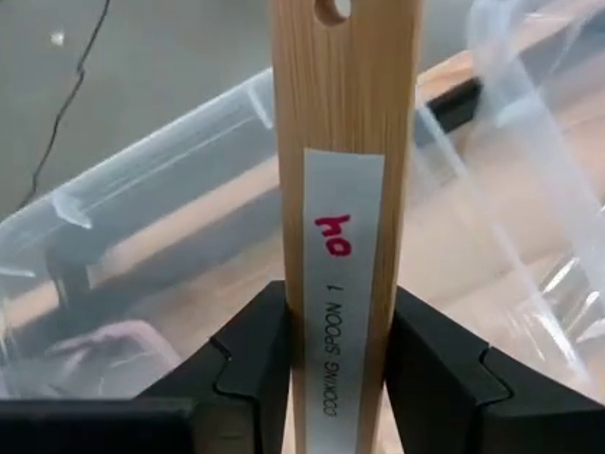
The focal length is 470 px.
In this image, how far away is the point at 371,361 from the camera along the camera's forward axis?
0.089 metres

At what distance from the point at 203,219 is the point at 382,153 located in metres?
0.258

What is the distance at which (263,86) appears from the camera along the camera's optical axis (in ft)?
1.069

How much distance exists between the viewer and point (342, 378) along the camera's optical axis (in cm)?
9.2

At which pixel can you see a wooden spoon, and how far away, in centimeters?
(342, 186), 7.3 centimeters

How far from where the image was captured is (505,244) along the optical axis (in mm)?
293

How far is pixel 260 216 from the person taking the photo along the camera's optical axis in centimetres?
31.4

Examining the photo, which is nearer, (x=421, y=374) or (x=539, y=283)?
(x=421, y=374)

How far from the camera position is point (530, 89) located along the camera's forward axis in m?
0.157

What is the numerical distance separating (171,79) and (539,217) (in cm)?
122.6

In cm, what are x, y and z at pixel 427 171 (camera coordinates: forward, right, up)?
(30.9, 8.2, 3.6)

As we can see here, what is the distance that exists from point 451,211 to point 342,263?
9.44 inches

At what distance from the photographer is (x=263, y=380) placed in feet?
0.216

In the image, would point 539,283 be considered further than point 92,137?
No

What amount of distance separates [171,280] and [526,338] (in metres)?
0.231

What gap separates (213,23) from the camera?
4.381ft

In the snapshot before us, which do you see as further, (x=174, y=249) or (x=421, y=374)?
(x=174, y=249)

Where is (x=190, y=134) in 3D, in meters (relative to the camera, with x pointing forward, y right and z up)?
(0.324, -0.078, 0.065)
